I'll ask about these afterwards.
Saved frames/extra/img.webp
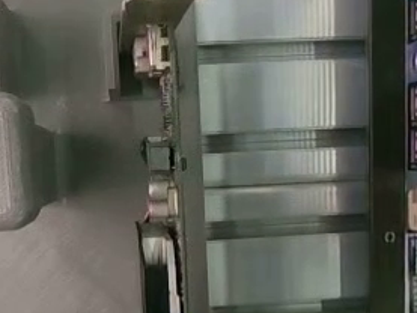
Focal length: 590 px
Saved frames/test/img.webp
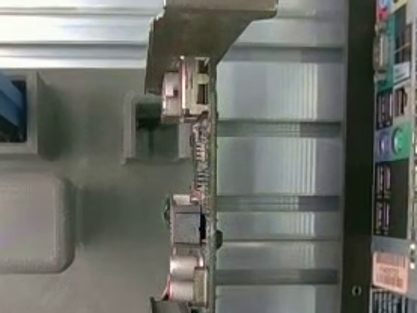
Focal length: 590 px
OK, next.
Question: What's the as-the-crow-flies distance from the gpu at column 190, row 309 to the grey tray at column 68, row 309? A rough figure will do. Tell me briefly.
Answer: About 17 cm, straight-line.

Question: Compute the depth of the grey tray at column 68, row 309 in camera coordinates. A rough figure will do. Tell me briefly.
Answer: Around 30 cm.

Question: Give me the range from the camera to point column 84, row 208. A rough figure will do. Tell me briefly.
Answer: Maybe 30 cm.

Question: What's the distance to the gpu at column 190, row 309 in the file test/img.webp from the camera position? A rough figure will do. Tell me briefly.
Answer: It's about 15 cm away.

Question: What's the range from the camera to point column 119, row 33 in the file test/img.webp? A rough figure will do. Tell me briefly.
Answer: Roughly 32 cm.

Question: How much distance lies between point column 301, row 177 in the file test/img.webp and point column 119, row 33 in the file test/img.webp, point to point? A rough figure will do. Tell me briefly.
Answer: My estimate is 12 cm.

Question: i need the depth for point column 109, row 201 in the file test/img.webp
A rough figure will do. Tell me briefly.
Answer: I'd say 31 cm.

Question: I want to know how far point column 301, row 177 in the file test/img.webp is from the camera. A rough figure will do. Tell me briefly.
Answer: That's 33 cm.

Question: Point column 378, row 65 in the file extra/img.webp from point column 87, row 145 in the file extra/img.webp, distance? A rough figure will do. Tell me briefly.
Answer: Around 13 cm.

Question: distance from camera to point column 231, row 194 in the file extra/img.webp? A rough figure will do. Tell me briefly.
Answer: It's roughly 28 cm from the lens.

